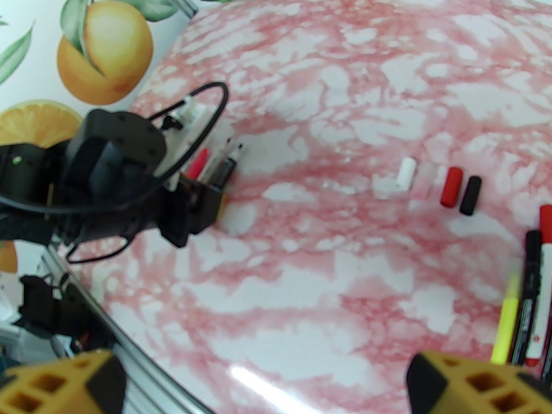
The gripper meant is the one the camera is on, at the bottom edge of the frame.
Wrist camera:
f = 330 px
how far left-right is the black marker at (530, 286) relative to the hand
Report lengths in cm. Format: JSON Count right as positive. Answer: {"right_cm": 22.0}
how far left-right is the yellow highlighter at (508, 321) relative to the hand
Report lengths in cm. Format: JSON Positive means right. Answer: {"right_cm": 19.8}
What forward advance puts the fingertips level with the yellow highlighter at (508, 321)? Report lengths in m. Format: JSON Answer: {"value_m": 0.084}
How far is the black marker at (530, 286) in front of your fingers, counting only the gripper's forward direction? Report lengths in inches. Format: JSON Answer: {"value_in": 3.7}
